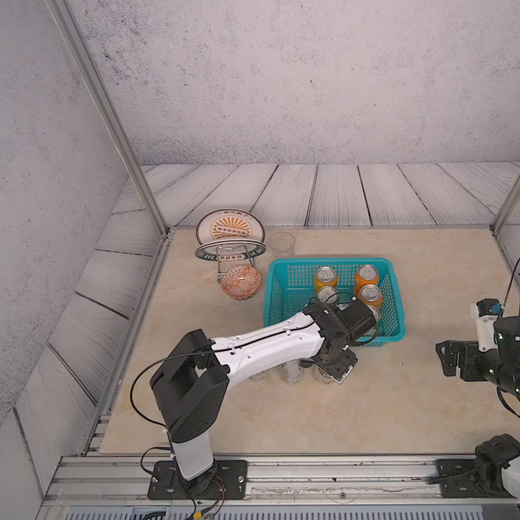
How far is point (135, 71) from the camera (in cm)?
87.7
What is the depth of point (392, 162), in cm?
106.9
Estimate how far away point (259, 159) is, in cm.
106.2
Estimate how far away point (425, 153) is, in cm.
104.8
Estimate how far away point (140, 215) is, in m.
1.135
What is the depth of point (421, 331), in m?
0.984
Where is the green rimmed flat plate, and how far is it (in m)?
(224, 250), 1.009 m
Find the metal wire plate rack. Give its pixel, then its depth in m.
(217, 253), 1.021 m
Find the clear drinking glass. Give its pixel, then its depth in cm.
(282, 243), 113.5 cm
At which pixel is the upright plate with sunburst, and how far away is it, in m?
(223, 223), 1.031 m
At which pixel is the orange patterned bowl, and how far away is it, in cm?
(241, 282), 107.5 cm
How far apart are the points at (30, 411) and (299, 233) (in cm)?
83.0
